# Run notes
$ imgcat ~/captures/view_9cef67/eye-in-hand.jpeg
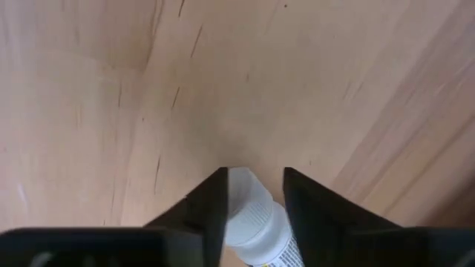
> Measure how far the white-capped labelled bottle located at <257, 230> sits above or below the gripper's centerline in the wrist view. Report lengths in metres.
0.028 m down
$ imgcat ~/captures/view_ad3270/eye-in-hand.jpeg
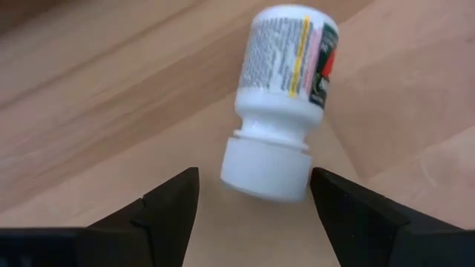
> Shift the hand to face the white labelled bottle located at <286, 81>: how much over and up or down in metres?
0.007 m to the right, 0.044 m up
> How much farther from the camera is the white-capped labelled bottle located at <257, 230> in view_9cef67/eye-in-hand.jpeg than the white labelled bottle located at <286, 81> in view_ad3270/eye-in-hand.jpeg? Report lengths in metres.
0.036 m
